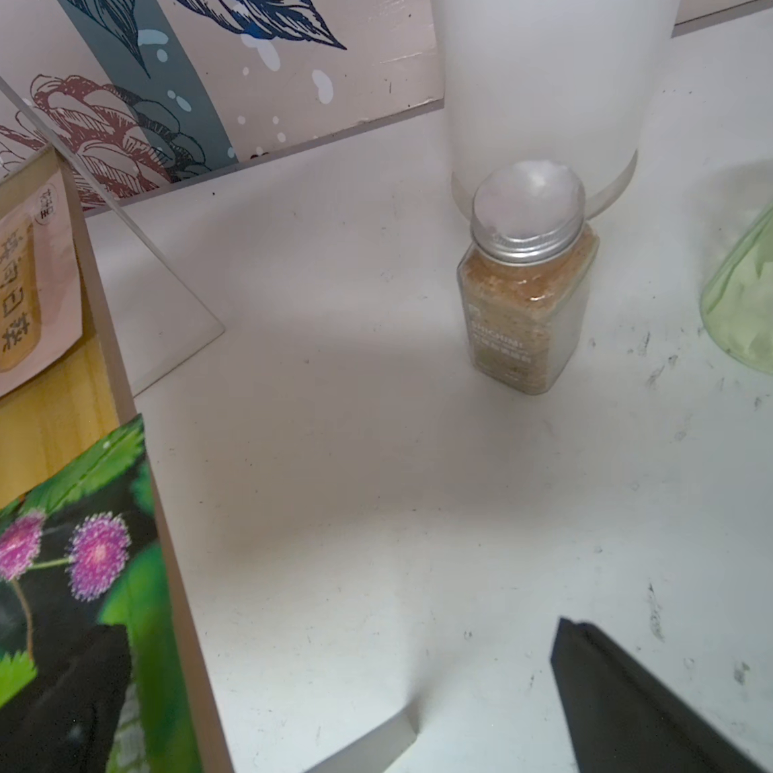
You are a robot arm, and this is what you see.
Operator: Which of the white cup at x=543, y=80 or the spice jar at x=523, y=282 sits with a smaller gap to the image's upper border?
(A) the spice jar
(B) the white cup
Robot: (B) the white cup
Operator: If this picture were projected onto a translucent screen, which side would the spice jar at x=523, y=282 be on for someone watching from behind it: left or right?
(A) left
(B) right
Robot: (A) left
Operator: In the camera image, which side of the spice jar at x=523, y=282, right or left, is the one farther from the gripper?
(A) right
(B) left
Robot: (A) right
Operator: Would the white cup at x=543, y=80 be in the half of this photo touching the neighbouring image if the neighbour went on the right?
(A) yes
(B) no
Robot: (A) yes
